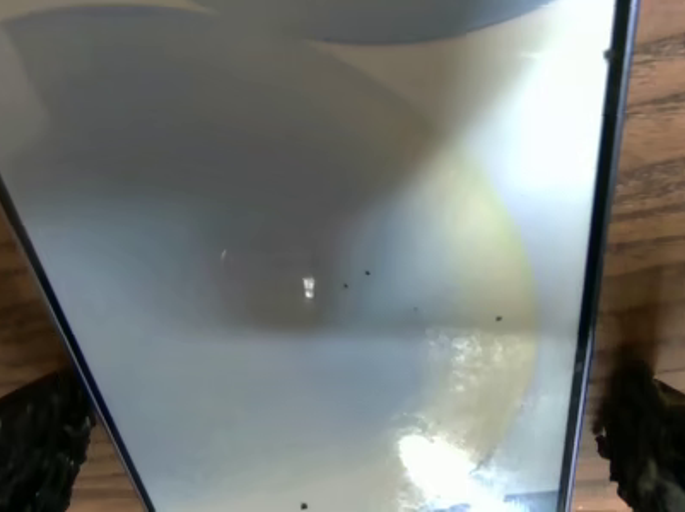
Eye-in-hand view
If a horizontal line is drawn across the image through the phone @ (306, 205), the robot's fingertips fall below it.
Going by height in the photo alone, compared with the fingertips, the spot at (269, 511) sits lower.
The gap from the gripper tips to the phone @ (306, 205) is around 4.3 centimeters.
